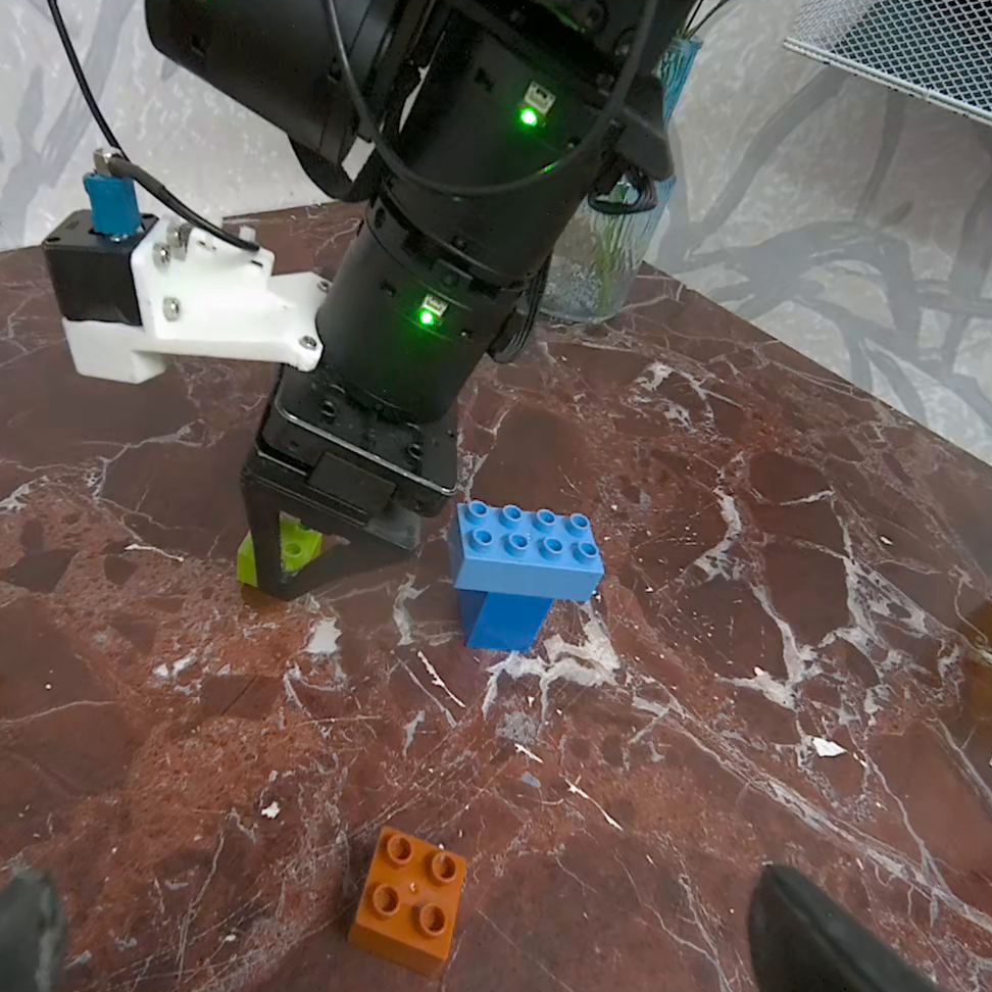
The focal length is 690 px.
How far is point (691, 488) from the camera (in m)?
0.459
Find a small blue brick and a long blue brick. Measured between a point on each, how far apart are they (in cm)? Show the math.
Small blue brick: pixel (507, 622), depth ≈ 31.7 cm
Long blue brick: pixel (528, 550), depth ≈ 29.6 cm
Offset in the image plane ≈ 3.2 cm
Depth offset = 31.7 − 29.6 = 2.1 cm
Total distance = √(offset in the image plane² + depth offset²) = √(3.2² + 2.1²) = 3.8 cm
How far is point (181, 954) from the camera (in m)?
0.222
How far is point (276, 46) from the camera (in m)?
0.179
